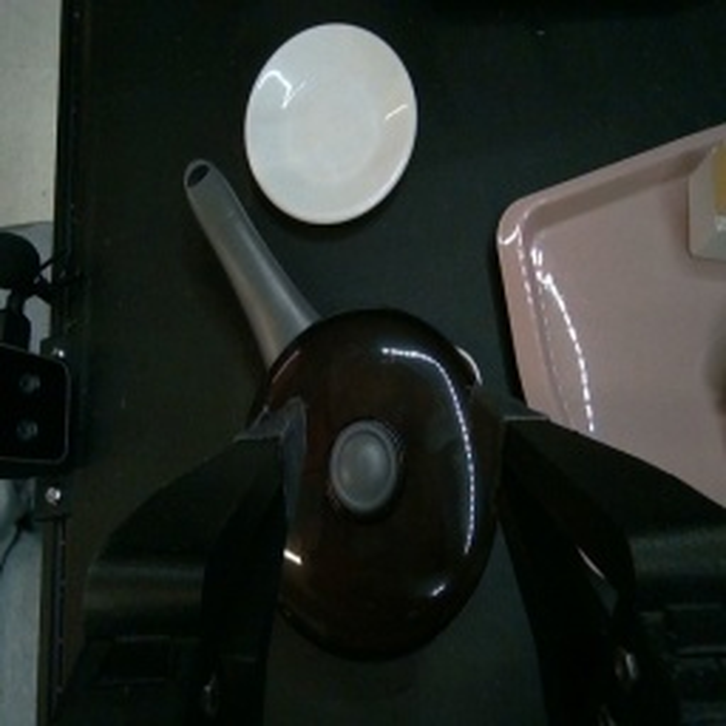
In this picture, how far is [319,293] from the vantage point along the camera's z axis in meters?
0.31

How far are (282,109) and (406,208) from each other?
11.1cm

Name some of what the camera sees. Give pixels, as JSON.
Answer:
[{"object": "lidded pan", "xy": [370, 477]}]

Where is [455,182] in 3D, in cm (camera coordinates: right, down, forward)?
(6.5, -9.6, 32.0)

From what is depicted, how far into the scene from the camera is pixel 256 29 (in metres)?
0.36

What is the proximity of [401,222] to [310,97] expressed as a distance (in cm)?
10.1

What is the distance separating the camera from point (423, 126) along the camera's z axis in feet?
1.09

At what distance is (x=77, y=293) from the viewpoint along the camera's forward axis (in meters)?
0.33

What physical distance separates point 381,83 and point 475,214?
0.10 m

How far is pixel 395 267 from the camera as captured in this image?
1.021ft

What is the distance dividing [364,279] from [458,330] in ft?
0.23

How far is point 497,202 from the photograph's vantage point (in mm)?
315

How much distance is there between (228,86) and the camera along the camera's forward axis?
354 millimetres

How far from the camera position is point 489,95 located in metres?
0.33

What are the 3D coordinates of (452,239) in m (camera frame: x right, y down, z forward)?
(0.061, -0.064, 0.312)
